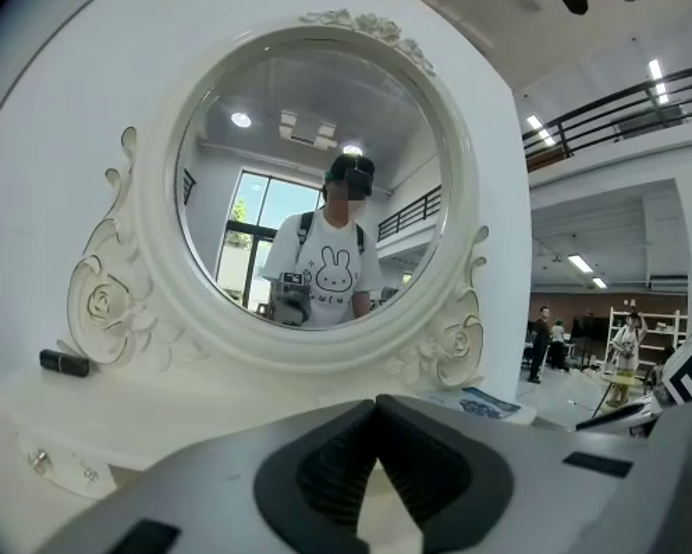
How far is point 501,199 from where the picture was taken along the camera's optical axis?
1.447 ft

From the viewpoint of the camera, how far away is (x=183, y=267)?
217mm

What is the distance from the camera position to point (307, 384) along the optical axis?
0.817ft

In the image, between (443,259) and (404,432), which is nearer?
(404,432)

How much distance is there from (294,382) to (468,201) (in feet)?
1.308

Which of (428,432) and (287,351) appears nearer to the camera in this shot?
(428,432)

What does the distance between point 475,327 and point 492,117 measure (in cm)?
64.2

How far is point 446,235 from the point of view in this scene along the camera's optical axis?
0.328 m

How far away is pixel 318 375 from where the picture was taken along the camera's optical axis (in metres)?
0.251

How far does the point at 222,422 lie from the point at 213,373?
2.35 inches

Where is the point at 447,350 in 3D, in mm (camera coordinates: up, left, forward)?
(-116, -159, 294)

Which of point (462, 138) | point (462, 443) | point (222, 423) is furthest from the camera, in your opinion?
point (462, 138)

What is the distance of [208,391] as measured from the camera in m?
0.217

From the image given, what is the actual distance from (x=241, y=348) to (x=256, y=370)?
1.37 inches

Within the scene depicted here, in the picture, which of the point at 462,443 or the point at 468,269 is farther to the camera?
the point at 468,269

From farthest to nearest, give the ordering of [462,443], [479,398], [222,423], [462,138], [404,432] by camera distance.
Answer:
[462,138], [479,398], [222,423], [404,432], [462,443]

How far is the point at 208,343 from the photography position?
217 mm

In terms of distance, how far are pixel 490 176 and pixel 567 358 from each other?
6.877 m

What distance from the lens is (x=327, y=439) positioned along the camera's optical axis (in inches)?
2.52

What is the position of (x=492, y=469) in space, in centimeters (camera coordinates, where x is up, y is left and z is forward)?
(-5.3, -3.8, 3.5)

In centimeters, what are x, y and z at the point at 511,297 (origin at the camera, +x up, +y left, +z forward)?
(-4.7, -42.2, 43.7)

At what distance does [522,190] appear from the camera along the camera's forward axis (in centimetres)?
50.4

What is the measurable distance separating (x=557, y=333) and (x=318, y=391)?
654.7 centimetres
